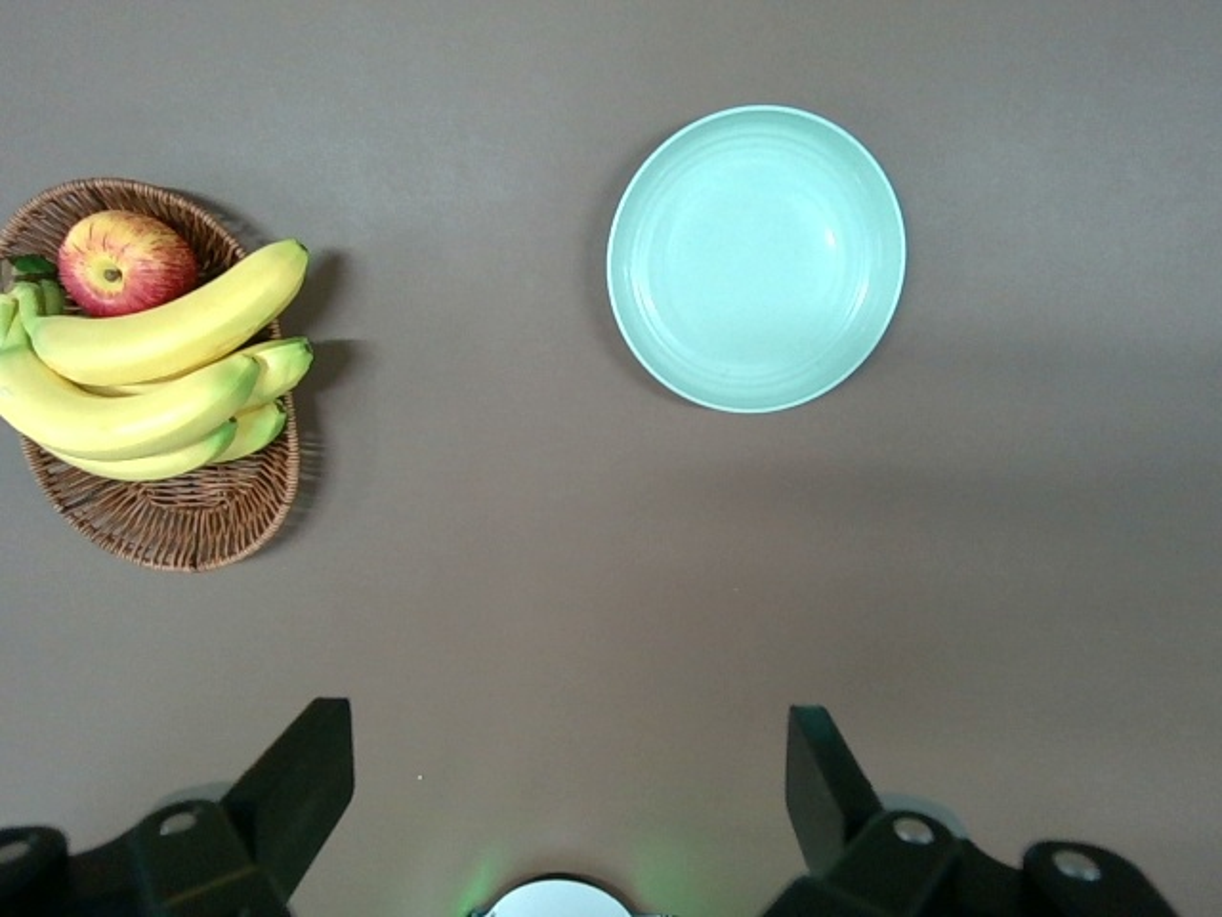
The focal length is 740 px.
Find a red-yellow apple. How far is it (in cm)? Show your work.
Position in the image: (121, 262)
Edges: (113, 210), (138, 310)
Apparent size = √((138 − 113)² + (310 − 210)²) = 103 px
Real size ≈ 6.2 cm
Distance from the camera = focal length × real size / apparent size = 740 × 6.2 / 103 = 44.5 cm
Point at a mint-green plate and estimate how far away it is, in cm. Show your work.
Position in the image: (757, 247)
Edges: (756, 106), (756, 411)
Apparent size = 411 − 106 = 305 px
Real size ≈ 19.9 cm
Distance from the camera = focal length × real size / apparent size = 740 × 19.9 / 305 = 48.3 cm
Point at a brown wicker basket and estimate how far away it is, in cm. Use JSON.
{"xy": [201, 520], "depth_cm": 56.9}
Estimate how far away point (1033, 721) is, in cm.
61.4
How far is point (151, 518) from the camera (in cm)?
56.6
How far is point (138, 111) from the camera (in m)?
0.496
